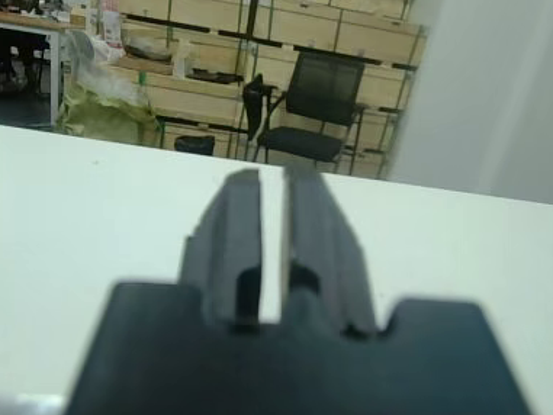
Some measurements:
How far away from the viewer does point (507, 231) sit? ~61.5 centimeters
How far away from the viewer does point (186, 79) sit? ~260.2 centimeters
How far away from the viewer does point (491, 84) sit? ~256.4 centimeters
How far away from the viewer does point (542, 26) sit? ~245.0 centimeters
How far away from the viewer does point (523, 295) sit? ~43.7 centimeters
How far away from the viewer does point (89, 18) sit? ~268.6 centimeters
